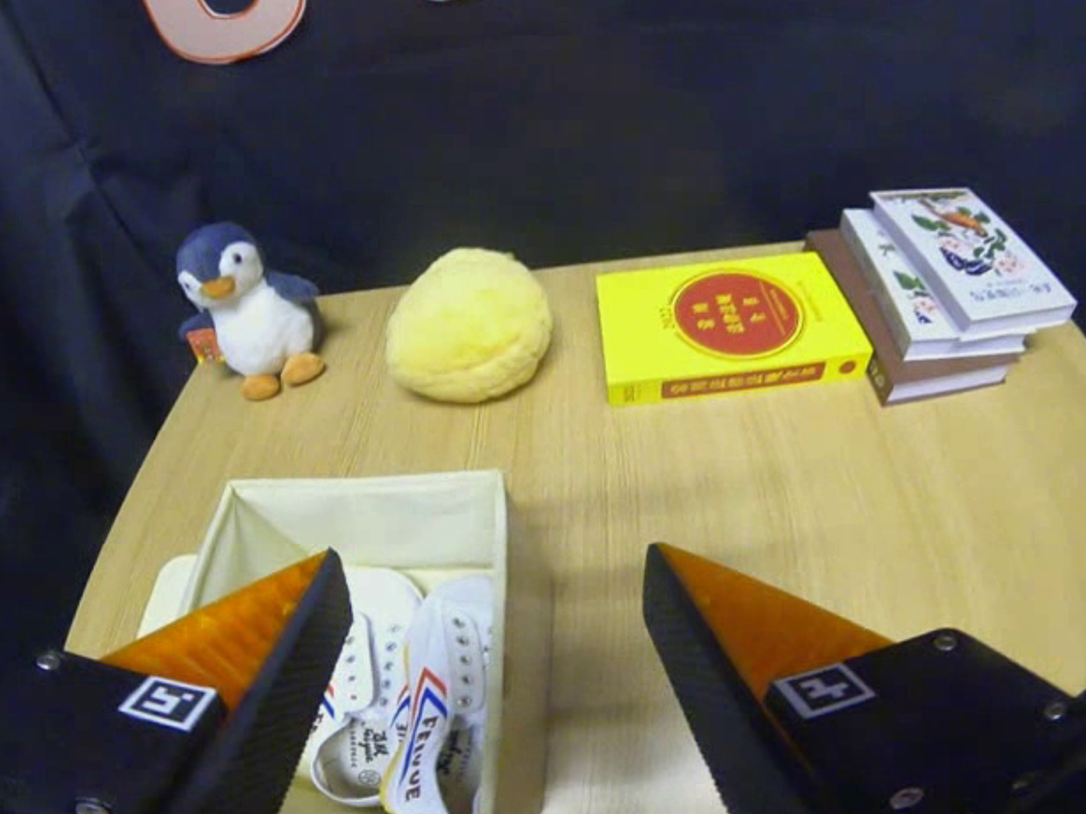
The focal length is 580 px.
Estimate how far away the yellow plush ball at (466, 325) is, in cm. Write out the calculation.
True span ≈ 16.1 cm
Edge pixels: (385, 325), (553, 325)
Span in pixels = 553 - 385 = 168 px
Depth = focal length × true span / span in pixels = 580 × 16.1 / 168 = 55.6 cm
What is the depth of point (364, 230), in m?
0.853
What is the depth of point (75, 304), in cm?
82.1
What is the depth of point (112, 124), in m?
0.764
